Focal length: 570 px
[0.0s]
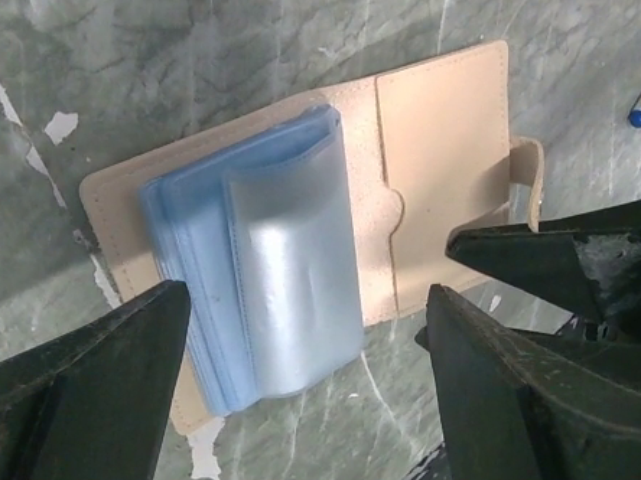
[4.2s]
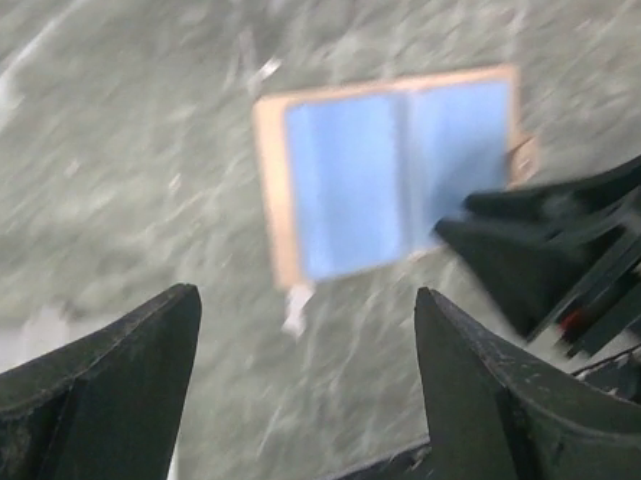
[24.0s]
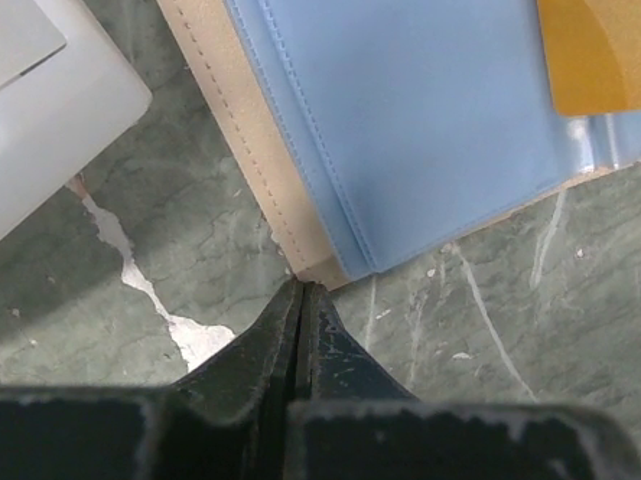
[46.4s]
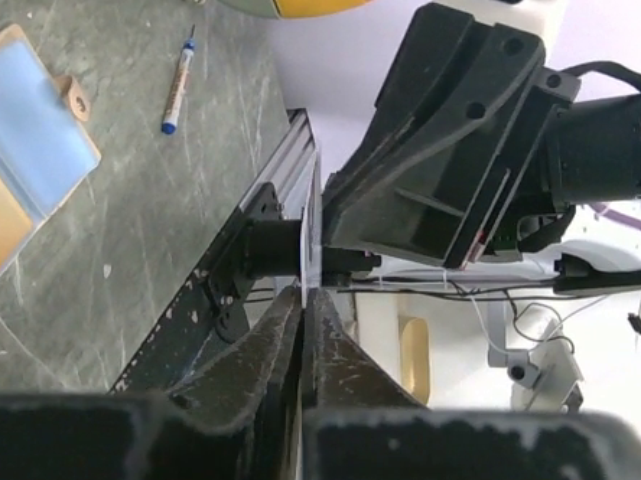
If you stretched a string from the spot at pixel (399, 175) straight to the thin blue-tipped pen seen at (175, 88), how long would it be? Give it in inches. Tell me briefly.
Approximately 14.6 inches.
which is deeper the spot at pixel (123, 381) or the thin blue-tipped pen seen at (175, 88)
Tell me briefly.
Farther: the thin blue-tipped pen seen at (175, 88)
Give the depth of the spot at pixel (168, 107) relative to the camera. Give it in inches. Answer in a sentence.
It's roughly 19.8 inches from the lens.
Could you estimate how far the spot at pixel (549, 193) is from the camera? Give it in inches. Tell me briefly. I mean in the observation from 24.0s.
Somewhere near 5.8 inches.
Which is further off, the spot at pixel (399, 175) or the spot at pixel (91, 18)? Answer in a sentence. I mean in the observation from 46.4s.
The spot at pixel (91, 18) is farther.
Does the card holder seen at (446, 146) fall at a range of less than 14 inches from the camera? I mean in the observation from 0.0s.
yes
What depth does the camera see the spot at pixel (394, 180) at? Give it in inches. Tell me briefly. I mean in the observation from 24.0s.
About 5.1 inches.
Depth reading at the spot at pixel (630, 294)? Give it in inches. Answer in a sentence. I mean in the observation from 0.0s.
The spot at pixel (630, 294) sits about 8.4 inches away.
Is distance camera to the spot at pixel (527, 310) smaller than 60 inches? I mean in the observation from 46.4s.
yes
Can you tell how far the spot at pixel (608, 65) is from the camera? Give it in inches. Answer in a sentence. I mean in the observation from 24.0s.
I'd say 4.8 inches.
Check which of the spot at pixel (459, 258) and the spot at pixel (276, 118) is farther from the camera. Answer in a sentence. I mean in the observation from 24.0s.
That would be the spot at pixel (459, 258).
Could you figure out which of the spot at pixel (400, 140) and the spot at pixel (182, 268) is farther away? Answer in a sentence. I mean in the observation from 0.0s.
The farther one is the spot at pixel (400, 140).
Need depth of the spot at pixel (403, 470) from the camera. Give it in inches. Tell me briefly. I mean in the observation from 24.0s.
1.1 inches, roughly.
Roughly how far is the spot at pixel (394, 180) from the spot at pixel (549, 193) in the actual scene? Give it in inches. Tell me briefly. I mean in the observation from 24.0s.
Roughly 1.9 inches.
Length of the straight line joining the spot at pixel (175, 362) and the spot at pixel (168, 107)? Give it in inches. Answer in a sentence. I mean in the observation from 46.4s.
My estimate is 9.0 inches.
